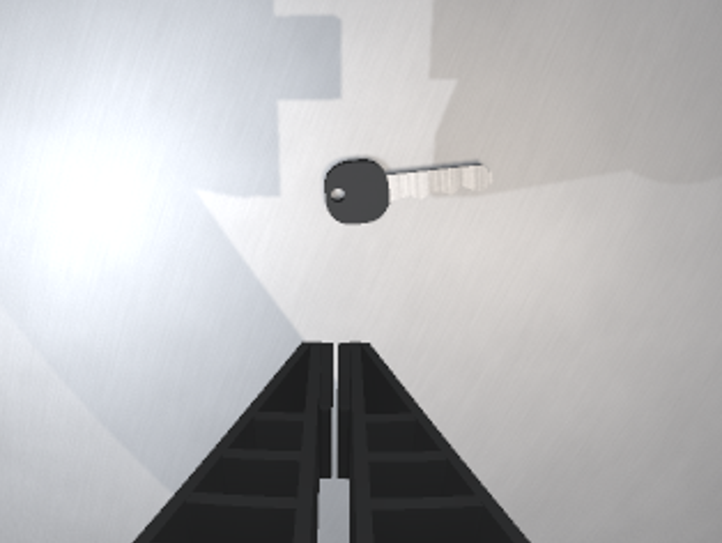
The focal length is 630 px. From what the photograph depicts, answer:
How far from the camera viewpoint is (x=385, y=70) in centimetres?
16.5

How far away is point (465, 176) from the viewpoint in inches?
6.95

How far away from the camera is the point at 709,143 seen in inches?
7.15

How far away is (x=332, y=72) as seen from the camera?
0.537 feet

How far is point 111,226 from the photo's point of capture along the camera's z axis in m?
0.177

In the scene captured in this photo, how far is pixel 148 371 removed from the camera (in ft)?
0.649

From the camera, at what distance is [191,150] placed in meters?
0.169

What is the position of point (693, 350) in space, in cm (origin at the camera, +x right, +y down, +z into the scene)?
(12.4, 3.3, 21.5)

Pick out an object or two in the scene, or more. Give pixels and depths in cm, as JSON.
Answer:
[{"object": "key", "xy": [387, 187], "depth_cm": 17.5}]

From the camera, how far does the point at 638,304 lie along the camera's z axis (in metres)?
0.203
